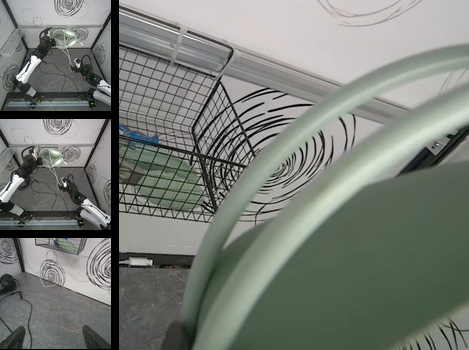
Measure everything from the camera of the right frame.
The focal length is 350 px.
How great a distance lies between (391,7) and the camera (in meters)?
0.525

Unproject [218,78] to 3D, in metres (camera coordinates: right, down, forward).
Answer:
(-0.097, -0.114, 0.425)

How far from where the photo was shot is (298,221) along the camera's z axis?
0.213ft

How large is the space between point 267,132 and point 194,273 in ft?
1.723

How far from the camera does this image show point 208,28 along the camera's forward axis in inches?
16.38

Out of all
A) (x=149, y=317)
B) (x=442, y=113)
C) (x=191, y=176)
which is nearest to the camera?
(x=442, y=113)

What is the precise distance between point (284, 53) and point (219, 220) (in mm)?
442

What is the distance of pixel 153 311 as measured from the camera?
0.584 meters

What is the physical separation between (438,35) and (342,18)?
0.599 feet

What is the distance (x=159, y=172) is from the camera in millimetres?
314

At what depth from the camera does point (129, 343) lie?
0.525 m

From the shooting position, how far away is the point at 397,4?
20.71 inches

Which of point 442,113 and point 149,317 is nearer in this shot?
point 442,113

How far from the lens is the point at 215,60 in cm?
41.2

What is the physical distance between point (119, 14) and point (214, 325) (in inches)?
13.99

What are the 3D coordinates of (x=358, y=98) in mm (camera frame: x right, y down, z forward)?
(15, -18, 94)

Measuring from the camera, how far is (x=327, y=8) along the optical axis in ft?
1.570

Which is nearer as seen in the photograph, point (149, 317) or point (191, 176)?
point (191, 176)

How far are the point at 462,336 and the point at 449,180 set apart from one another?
2.531 feet

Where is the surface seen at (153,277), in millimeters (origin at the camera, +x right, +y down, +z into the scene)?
(-262, 181, 623)

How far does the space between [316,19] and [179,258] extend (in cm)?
49.9

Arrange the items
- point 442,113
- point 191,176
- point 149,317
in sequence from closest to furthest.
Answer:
point 442,113 → point 191,176 → point 149,317
